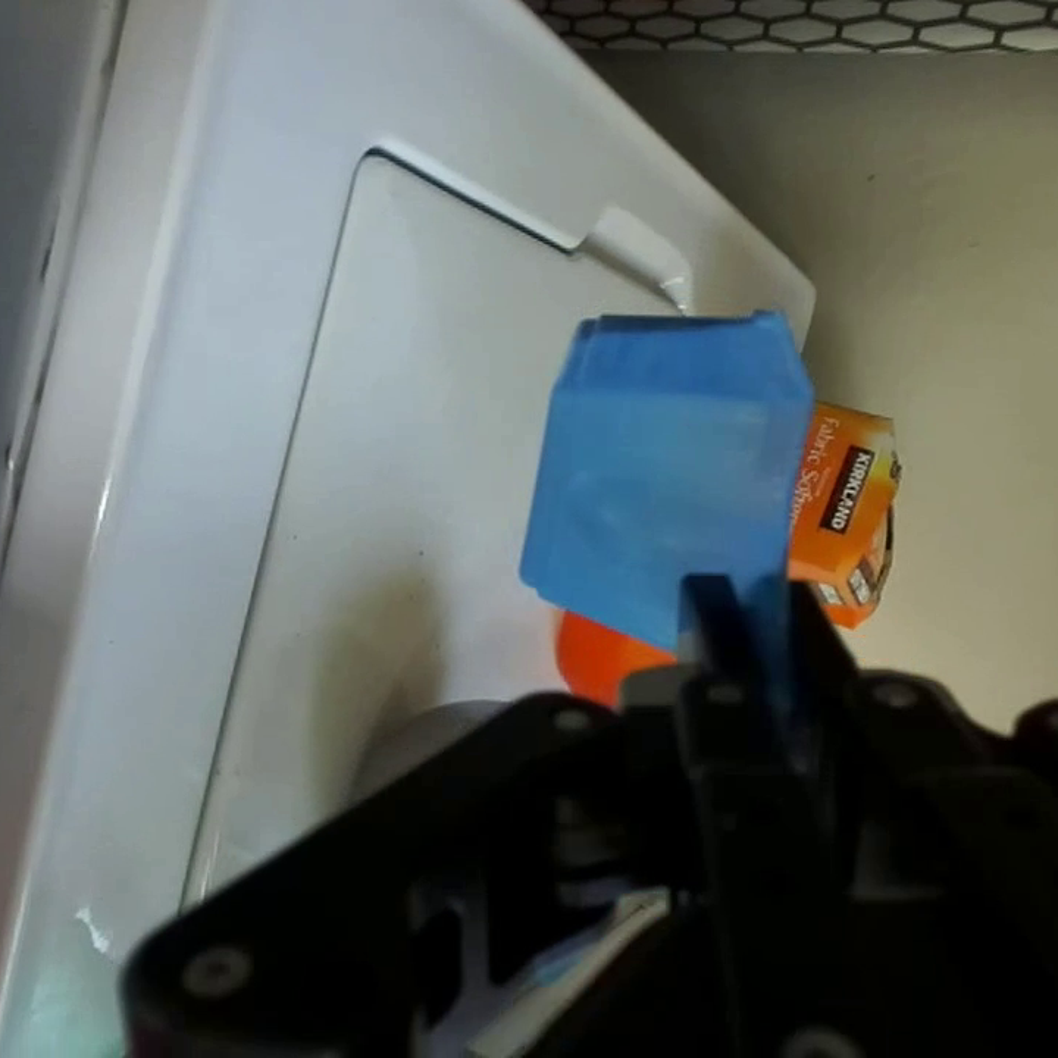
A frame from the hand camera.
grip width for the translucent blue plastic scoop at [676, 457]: 4 cm.
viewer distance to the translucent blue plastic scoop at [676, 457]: 18 cm.
